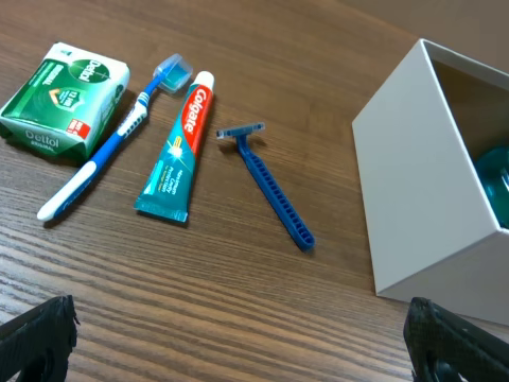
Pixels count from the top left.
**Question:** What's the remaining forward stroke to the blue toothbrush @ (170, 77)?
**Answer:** 23.7 cm

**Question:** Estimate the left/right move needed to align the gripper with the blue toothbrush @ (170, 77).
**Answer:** 6.2 cm to the left

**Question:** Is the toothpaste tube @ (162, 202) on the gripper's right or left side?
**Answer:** left

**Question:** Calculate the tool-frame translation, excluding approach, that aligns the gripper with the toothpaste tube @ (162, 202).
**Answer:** 5.2 cm to the left, then 3.4 cm down

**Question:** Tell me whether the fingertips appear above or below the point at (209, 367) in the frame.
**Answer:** above

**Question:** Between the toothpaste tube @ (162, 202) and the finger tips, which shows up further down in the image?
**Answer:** the finger tips

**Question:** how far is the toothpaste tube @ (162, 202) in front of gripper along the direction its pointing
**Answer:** 13.0 cm

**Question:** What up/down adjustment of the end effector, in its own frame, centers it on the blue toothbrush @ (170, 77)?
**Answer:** 3.0 cm up

